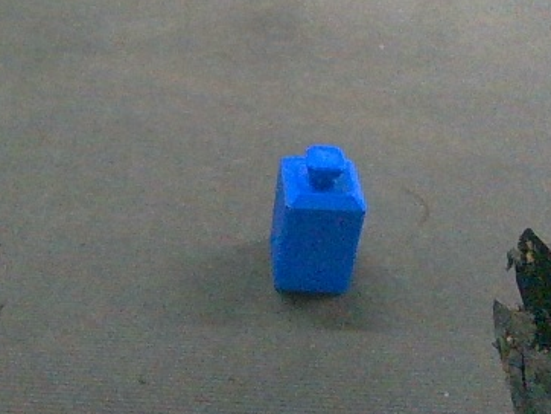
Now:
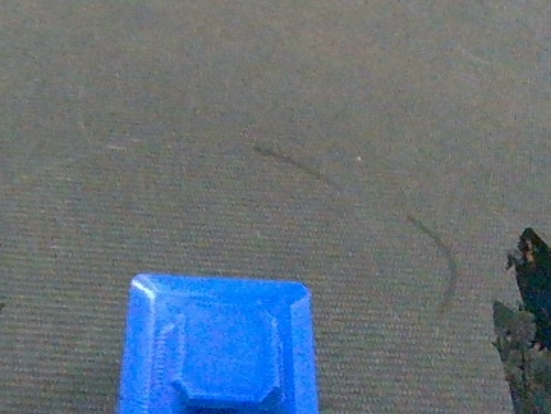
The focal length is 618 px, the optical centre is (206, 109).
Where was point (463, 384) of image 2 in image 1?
[433, 245]
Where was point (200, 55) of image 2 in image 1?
[277, 122]
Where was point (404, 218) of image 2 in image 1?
[397, 186]
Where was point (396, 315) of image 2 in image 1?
[397, 221]
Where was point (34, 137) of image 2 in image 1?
[197, 155]
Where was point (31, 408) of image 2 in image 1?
[224, 251]
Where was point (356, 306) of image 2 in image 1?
[376, 218]
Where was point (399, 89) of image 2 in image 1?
[389, 136]
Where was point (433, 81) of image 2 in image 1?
[407, 132]
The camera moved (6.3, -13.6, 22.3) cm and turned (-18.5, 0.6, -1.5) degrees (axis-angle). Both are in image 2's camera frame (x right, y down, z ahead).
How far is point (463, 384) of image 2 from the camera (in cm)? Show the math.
Same point in image 1: (433, 245)
Lens distortion: small
With the camera's turn undone = (433, 245) rotated by (18.5, -0.6, 1.5) degrees = (420, 49)
Disparity in y = 49 − 384 = -335 px
Pixels from centre = 49 − 109 = -60 px
Depth = (focal length × move down − pixels from centre × move ahead) / disparity = (618 × (-13.6) − (-60) × 22.3) / (-335) = (-8404.8 − (-1338)) / (-335) = -7066.8 / (-335) = 21.1 cm
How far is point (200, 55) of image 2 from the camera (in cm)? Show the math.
Same point in image 1: (277, 122)
Lens distortion: small
With the camera's turn undone = (277, 122) rotated by (18.5, -0.6, 1.5) degrees = (276, -81)
Disparity in y = -81 − 55 = -136 px
Pixels from centre = -81 − 109 = -190 px
Depth = (focal length × move down − pixels from centre × move ahead) / disparity = (618 × (-13.6) − (-190) × 22.3) / (-136) = (-8404.8 − (-4237)) / (-136) = -4167.8 / (-136) = 30.6 cm
